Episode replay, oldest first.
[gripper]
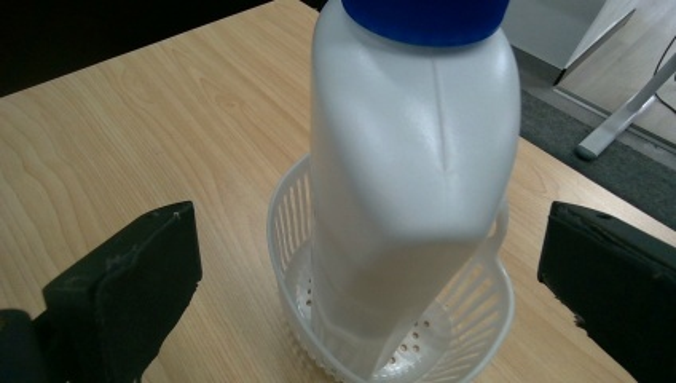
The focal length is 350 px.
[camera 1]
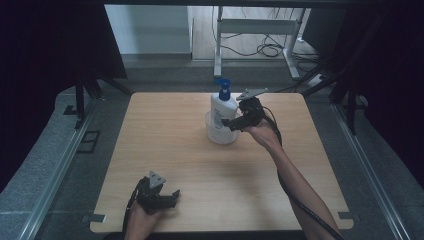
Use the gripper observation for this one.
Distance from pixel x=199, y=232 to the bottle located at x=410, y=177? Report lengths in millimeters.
Somewhere around 249mm.
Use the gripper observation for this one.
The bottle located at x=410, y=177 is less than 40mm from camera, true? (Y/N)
N.
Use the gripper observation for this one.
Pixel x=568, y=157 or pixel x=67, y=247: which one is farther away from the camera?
The more distant is pixel x=568, y=157.
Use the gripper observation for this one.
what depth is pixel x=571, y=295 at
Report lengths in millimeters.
The depth is 79mm.
